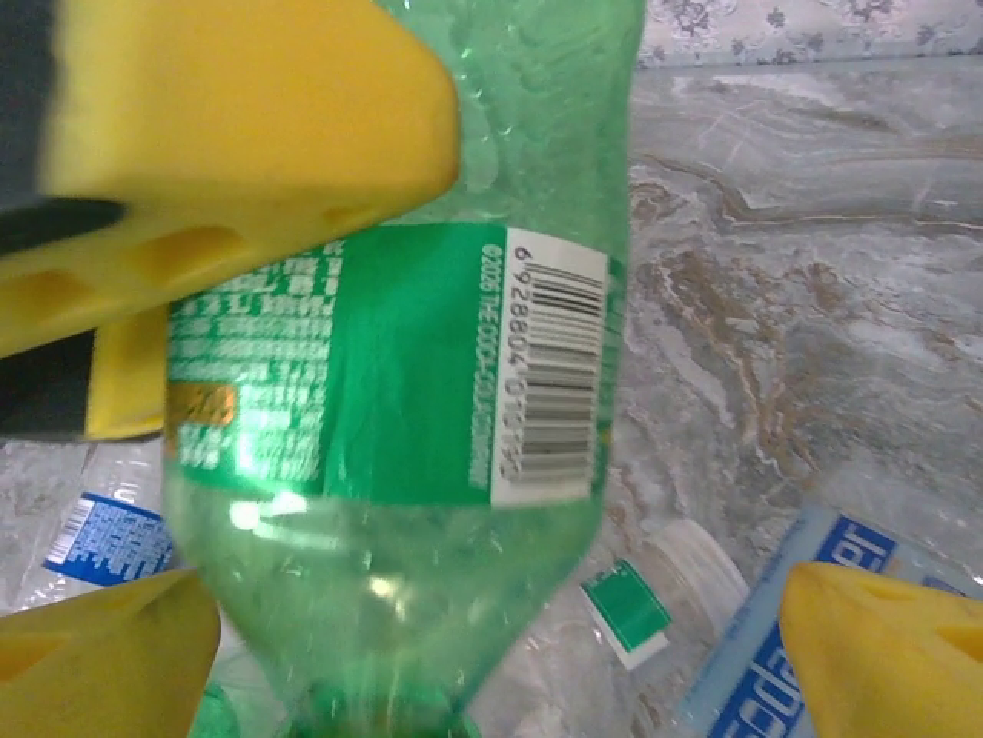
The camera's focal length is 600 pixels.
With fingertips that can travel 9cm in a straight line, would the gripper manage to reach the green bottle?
yep

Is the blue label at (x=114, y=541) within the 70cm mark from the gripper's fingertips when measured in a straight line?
yep

